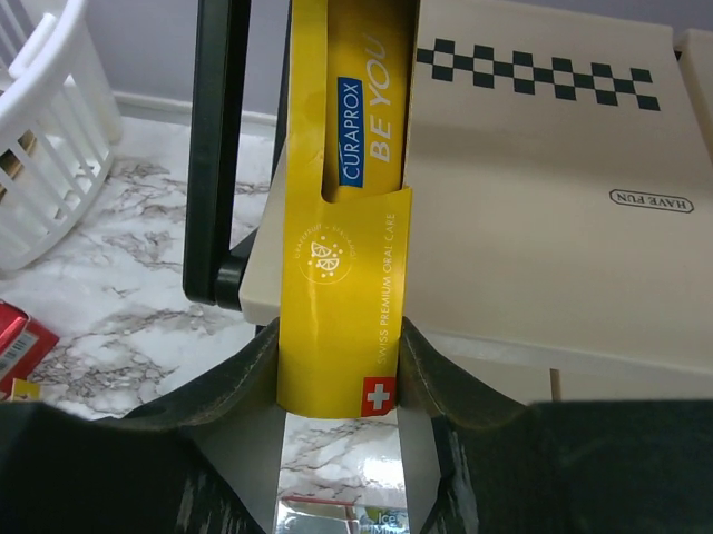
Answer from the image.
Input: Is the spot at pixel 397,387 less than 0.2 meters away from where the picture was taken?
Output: Yes
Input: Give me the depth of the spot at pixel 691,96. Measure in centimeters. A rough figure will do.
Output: 26
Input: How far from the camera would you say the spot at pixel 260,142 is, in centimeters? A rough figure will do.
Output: 51
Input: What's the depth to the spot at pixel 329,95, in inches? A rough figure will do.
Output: 5
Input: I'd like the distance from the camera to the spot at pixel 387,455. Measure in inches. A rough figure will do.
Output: 14
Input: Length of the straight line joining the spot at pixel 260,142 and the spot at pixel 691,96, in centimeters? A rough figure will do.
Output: 41
